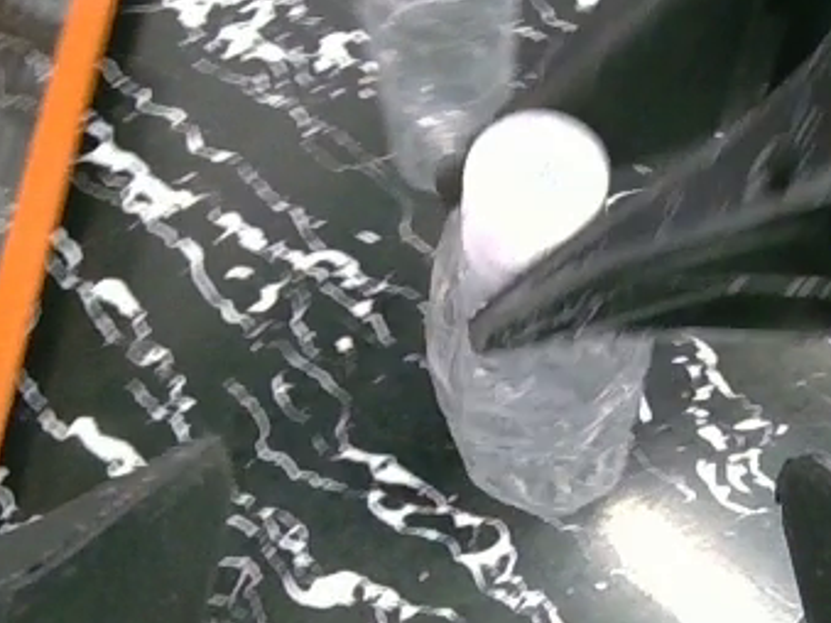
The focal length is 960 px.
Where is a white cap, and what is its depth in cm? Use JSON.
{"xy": [533, 182], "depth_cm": 19.1}
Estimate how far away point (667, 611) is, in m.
0.461
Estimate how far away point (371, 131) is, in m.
0.525
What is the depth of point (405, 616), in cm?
45.6
